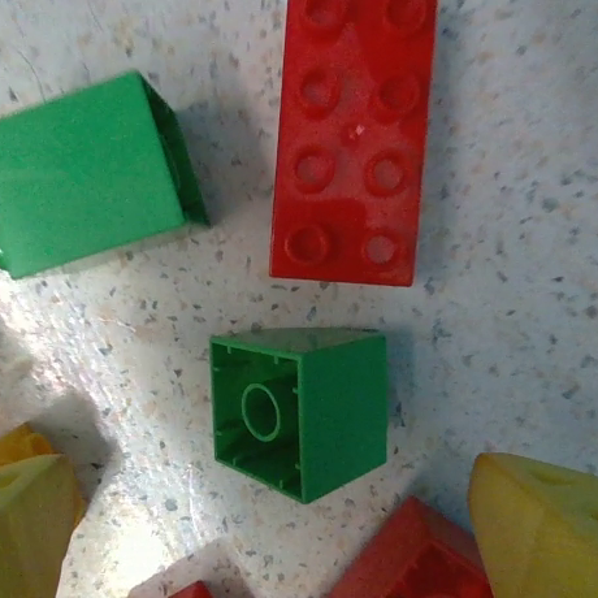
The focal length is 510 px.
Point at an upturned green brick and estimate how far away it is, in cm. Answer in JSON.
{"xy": [300, 410], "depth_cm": 10.2}
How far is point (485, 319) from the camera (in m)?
0.129
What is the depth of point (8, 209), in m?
0.102
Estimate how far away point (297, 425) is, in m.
0.111
